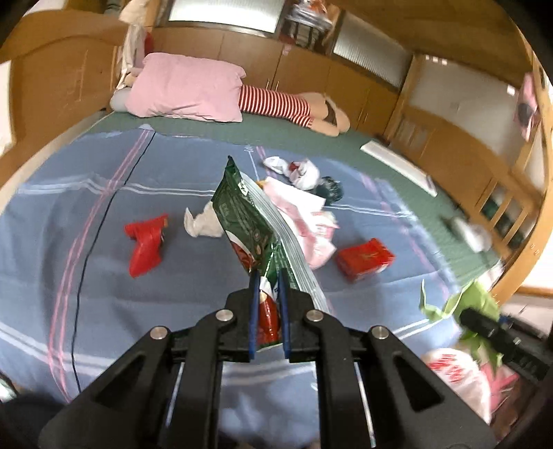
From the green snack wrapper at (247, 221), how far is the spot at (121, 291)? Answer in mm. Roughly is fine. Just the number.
193

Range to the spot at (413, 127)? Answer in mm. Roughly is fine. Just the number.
1248

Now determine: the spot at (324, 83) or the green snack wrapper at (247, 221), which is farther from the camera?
spot at (324, 83)

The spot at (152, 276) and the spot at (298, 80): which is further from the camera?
spot at (298, 80)

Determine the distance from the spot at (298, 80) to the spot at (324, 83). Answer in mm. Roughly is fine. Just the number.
196

